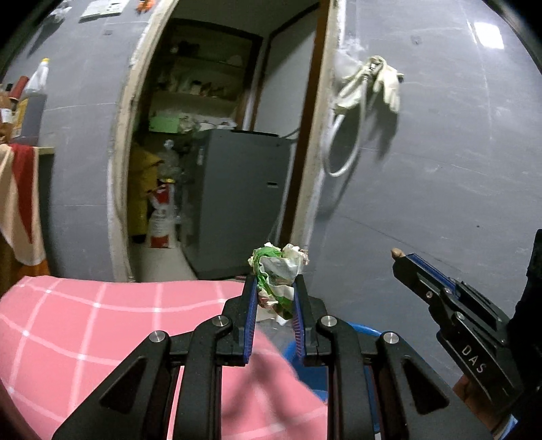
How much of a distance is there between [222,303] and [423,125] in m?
0.76

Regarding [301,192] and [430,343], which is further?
[301,192]

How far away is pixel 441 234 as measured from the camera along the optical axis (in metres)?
0.48

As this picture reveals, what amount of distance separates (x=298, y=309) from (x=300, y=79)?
1415 mm

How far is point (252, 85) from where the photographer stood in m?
1.58

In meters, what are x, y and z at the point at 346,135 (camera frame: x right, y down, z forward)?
(0.310, -0.389, 0.779)

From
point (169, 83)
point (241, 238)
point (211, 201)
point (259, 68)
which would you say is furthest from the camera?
point (259, 68)

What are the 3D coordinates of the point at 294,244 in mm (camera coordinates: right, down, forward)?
(95, 73, 911)

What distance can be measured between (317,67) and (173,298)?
998mm

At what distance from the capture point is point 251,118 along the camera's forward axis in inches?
65.44

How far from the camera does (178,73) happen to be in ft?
4.31

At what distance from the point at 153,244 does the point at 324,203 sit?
1246 mm

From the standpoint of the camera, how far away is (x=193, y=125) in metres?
1.51

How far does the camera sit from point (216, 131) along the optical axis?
87.8 cm

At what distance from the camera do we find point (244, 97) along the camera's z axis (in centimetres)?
162.5

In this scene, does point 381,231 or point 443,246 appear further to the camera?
point 381,231

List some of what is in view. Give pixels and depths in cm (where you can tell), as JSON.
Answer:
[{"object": "crumpled wrapper", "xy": [278, 276], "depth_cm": 11.2}, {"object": "blue bin", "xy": [314, 376], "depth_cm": 43.9}, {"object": "pink checked worktop", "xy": [85, 338]}]

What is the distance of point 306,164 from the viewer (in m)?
0.82
